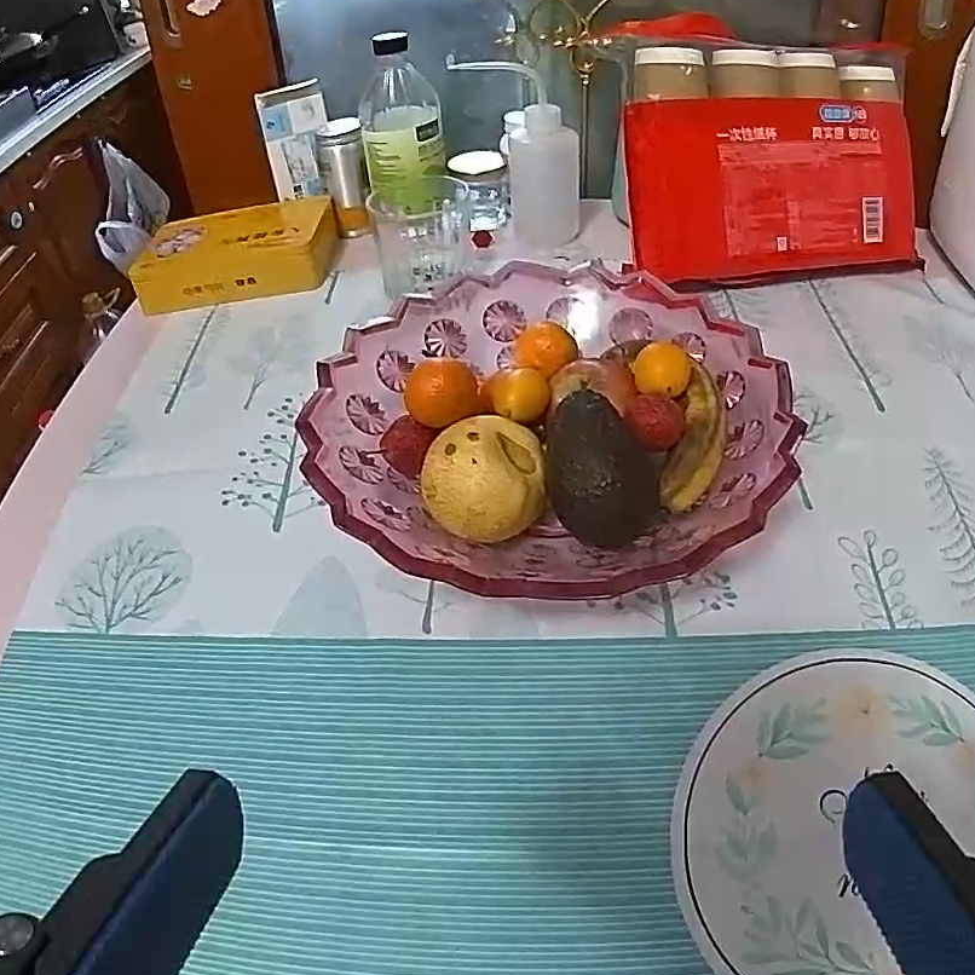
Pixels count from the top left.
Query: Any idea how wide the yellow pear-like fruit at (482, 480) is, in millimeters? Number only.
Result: 66
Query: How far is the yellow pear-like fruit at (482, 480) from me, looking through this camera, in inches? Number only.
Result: 14.4
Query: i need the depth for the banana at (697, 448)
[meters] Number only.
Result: 0.391
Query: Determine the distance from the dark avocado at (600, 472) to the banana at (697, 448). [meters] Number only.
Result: 0.063
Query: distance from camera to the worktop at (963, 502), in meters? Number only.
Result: 0.434
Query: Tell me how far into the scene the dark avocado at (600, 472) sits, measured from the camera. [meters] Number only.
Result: 0.366
